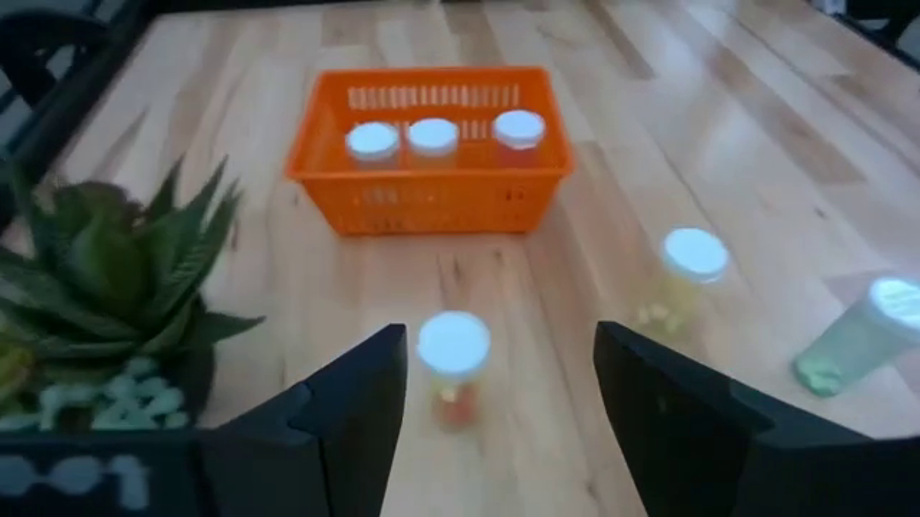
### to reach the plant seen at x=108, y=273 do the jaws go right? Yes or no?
No.

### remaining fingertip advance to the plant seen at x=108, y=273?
3.8 centimetres.

